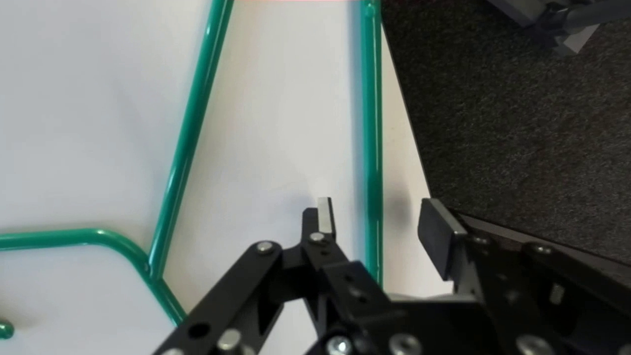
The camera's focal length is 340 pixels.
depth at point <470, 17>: 85 centimeters
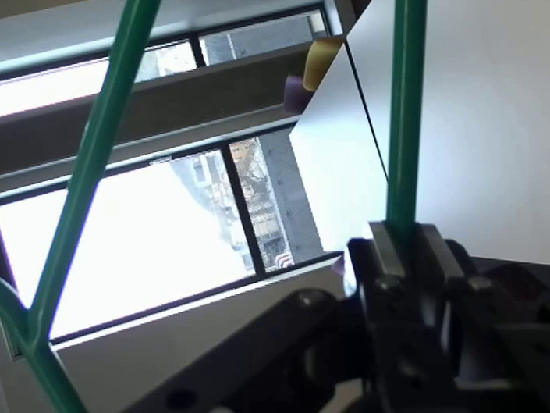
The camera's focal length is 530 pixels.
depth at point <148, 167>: 359 centimeters
